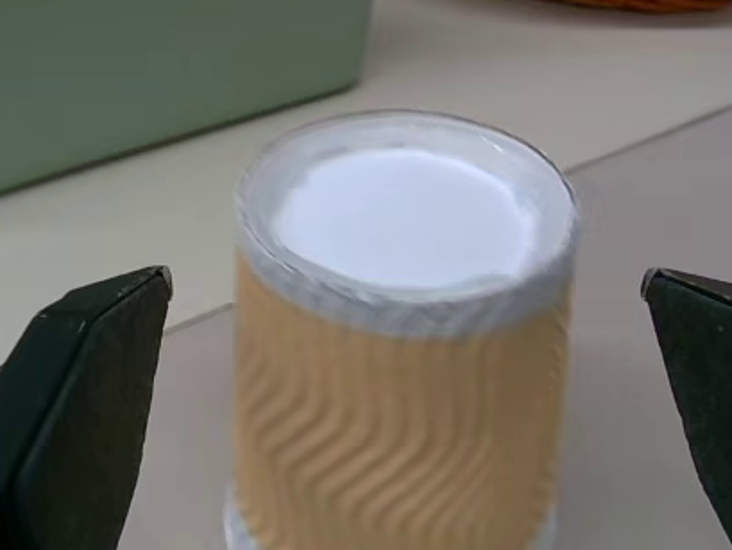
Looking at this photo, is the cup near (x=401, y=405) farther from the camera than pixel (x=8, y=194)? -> No.
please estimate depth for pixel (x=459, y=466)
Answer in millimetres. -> Roughly 116 mm.
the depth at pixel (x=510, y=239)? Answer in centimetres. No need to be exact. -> Roughly 11 cm.
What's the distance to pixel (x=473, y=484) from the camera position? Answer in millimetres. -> Roughly 119 mm.
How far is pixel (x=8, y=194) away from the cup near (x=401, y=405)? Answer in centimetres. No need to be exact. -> Roughly 20 cm.
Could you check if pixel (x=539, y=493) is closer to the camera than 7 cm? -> No.
